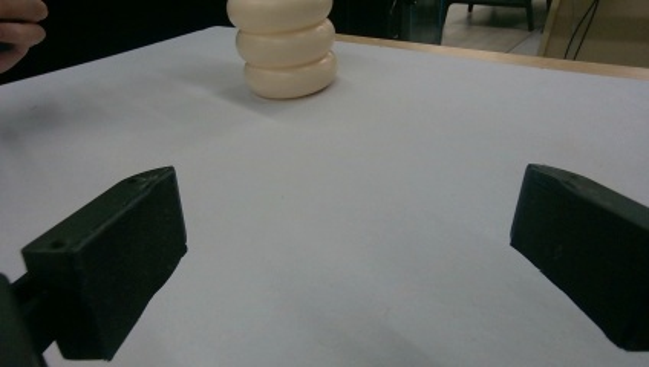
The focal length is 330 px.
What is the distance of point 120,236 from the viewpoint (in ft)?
0.214

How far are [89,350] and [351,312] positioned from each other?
0.108 m

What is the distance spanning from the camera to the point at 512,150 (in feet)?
0.776

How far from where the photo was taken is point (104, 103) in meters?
0.394

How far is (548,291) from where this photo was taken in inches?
5.81

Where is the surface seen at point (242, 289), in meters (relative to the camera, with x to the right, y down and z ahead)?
(-0.041, 0.053, 0.166)

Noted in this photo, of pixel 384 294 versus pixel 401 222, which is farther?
pixel 401 222

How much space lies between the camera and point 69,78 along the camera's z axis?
48.6 cm

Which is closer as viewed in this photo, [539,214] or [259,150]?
[539,214]

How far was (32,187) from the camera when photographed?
0.856 ft

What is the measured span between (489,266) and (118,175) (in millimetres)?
267

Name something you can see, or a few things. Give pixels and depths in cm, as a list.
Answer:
- cup (283, 48): 31.1 cm

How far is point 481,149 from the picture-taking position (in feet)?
0.794

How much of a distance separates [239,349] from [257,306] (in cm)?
2.1

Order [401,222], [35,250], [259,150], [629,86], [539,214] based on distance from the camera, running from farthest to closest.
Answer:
1. [629,86]
2. [259,150]
3. [401,222]
4. [539,214]
5. [35,250]

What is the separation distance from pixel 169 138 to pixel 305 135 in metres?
0.128

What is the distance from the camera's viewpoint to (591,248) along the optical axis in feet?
0.208

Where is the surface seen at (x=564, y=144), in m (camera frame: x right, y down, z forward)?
(0.171, -0.028, 0.235)
